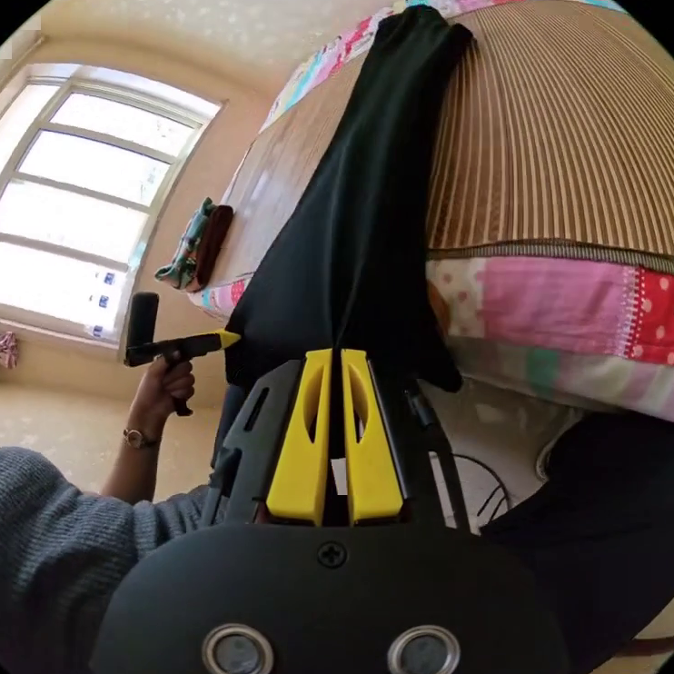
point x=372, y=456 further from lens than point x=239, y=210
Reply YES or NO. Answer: NO
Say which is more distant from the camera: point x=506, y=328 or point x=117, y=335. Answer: point x=117, y=335
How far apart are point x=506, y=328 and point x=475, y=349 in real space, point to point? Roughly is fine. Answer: 4 cm
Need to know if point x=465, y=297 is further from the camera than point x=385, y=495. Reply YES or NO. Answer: YES
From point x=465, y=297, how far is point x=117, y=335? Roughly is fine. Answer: 189 cm
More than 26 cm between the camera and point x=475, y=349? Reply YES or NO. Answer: NO
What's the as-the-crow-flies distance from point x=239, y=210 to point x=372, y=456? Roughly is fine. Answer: 91 cm
